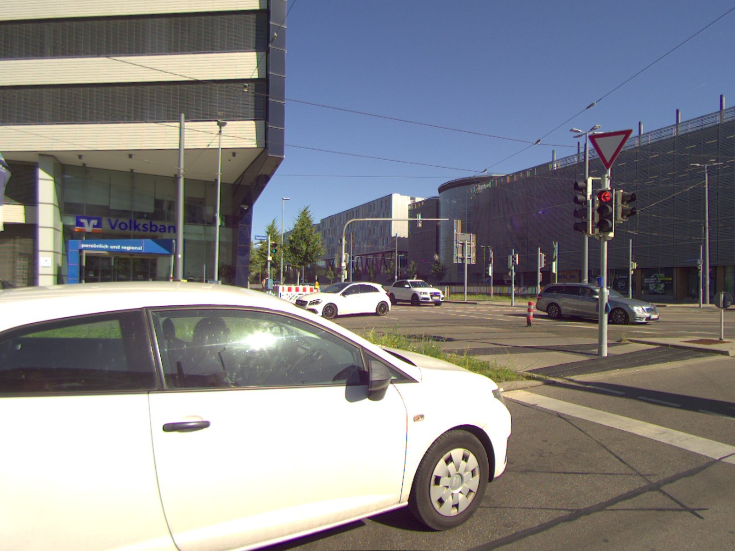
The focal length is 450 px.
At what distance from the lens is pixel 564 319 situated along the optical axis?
1673 cm

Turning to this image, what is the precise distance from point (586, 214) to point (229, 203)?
29656mm

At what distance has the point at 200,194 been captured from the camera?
33.6 metres

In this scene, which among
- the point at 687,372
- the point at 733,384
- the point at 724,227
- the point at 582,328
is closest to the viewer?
the point at 733,384

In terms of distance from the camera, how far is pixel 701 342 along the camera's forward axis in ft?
32.1

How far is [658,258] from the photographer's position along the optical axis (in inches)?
2449

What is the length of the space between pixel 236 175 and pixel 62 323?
34086mm

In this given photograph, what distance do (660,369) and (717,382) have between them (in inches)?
35.3

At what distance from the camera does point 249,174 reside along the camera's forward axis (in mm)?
32276

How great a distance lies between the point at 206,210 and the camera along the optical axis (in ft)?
124

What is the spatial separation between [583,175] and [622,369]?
3.85 metres

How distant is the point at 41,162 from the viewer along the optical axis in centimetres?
2740

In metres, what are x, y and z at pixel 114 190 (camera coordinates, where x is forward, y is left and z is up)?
(31.16, 17.00, 5.51)

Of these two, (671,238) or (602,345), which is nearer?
(602,345)

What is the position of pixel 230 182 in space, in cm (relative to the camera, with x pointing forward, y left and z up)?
(3409, 1013, 669)

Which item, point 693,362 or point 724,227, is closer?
point 693,362

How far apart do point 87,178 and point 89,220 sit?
2.72 m

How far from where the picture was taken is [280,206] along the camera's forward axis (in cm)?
4083

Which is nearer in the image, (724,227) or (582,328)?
(582,328)

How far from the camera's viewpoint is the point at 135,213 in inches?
1231

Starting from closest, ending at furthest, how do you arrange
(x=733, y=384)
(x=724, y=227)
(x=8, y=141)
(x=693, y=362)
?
(x=733, y=384)
(x=693, y=362)
(x=8, y=141)
(x=724, y=227)

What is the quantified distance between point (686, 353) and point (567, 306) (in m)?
9.81

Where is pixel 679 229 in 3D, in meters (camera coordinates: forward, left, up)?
(59.70, -42.21, 5.93)
